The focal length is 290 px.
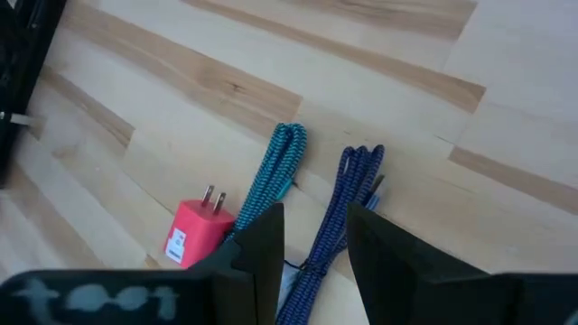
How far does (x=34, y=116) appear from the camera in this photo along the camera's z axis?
377mm

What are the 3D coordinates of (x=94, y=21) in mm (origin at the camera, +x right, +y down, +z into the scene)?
(-231, -170, 340)

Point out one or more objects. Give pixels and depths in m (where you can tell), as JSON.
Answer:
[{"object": "blue braided cable", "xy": [348, 199]}, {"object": "teal braided cable", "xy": [275, 171]}, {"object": "pink-red plug block", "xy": [200, 236], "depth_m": 0.198}]

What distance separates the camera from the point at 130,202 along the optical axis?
28.1cm

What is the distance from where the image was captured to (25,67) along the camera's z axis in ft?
1.22

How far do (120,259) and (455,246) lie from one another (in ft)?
0.93

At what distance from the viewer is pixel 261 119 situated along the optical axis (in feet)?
0.74

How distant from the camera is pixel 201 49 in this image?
0.26 m

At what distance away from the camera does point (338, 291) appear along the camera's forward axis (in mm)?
188

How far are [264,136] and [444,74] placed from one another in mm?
127

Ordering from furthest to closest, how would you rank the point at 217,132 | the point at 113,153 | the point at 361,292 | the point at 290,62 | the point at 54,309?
the point at 113,153 → the point at 217,132 → the point at 290,62 → the point at 361,292 → the point at 54,309

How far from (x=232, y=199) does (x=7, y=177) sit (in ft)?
1.21

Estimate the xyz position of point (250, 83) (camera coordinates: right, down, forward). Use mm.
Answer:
(-32, -66, 234)

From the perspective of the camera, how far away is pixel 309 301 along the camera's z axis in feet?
0.60

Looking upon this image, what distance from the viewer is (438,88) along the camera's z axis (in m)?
0.17

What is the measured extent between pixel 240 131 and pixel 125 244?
162mm

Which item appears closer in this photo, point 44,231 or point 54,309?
point 54,309

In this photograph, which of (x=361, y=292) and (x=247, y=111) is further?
(x=247, y=111)
